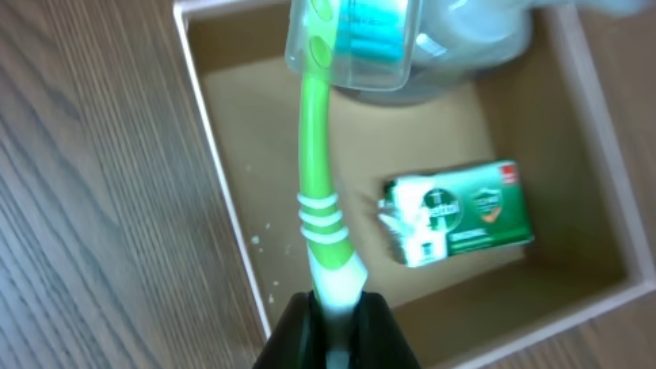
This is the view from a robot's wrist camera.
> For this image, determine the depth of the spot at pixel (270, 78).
28.8 centimetres
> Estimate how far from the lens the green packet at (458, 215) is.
27.6 centimetres
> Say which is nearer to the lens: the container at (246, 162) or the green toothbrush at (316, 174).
the green toothbrush
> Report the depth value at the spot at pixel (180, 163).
27.6 centimetres
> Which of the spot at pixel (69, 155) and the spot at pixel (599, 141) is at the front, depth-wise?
the spot at pixel (599, 141)
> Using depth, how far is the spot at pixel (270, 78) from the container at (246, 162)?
5.8 centimetres
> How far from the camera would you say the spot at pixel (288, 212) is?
28.7 centimetres
